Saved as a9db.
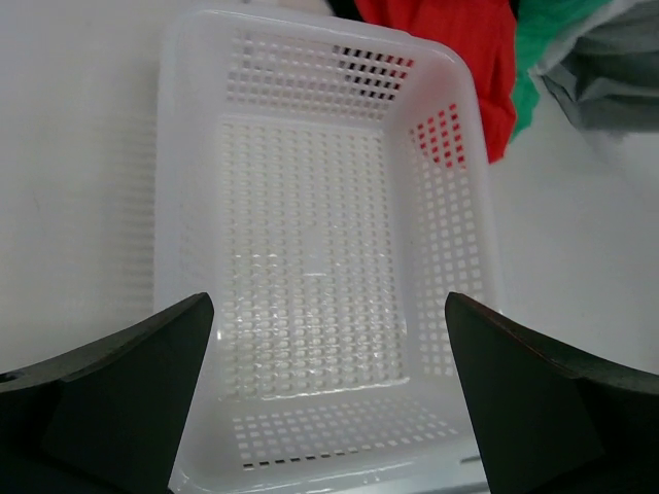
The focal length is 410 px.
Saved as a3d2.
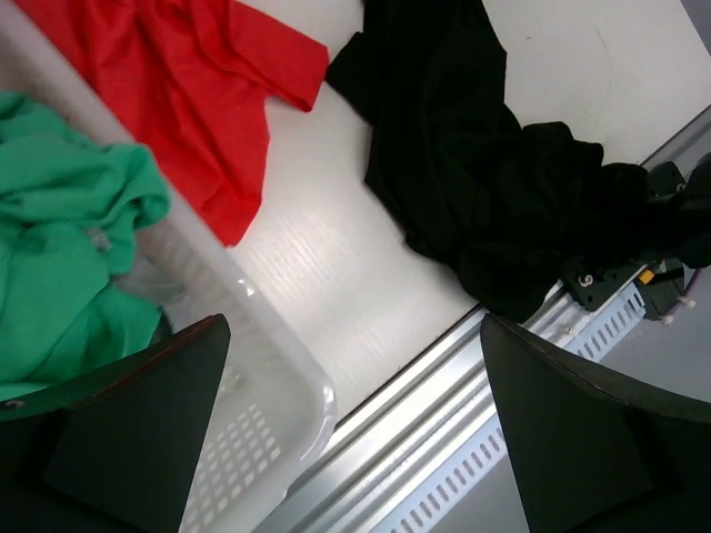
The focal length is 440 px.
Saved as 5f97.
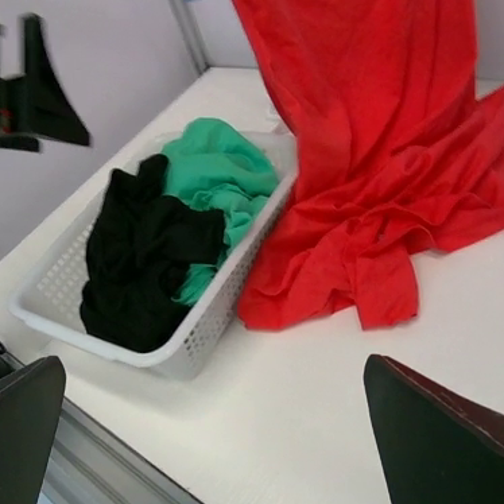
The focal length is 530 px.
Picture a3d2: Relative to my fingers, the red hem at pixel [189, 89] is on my left.
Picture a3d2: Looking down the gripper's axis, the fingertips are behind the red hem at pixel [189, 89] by 8.5 in.
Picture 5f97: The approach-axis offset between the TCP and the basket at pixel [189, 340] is 9.2 in.
